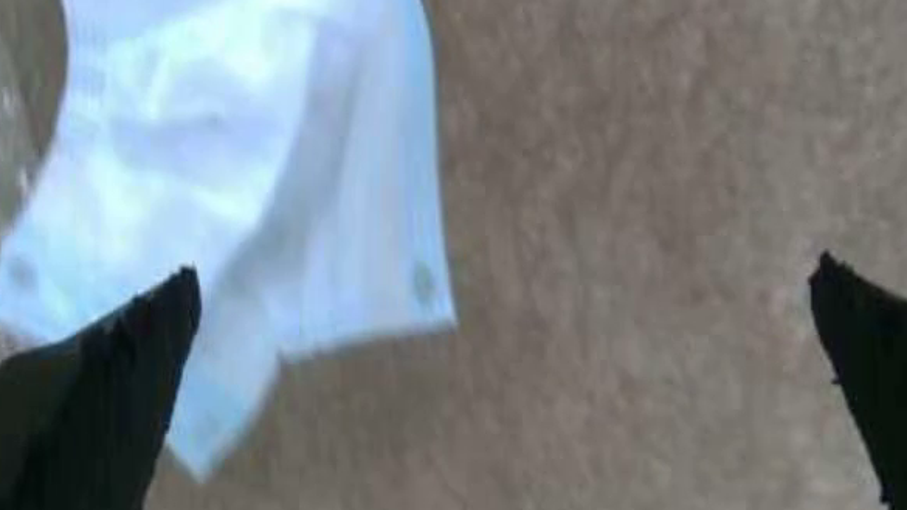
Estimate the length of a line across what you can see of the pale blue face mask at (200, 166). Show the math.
True size ≈ 10.4 cm
Opposite edges: (51, 148), (437, 195)
Apparent size = √((437 - 51)² + (195 - 148)²) = 389 px
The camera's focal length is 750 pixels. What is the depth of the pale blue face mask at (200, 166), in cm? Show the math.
Distance from the camera = focal length · true size / apparent size = 750 · 10.4 / 389 = 20.1 cm
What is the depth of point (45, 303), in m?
0.190
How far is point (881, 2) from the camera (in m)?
0.348
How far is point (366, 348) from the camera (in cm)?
27.5
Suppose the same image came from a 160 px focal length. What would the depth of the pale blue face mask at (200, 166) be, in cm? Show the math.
Distance from the camera = focal length · true size / apparent size = 160 · 10.4 / 389 = 4.3 cm
